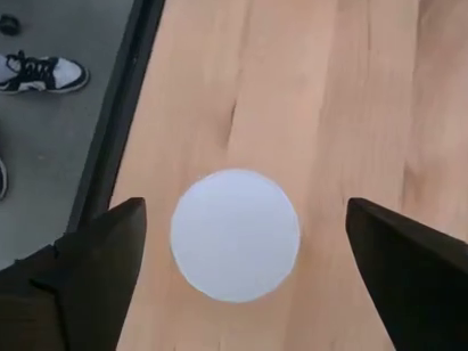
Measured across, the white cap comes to 44 millimeters.
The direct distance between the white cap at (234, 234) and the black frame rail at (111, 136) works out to 110 millimeters.
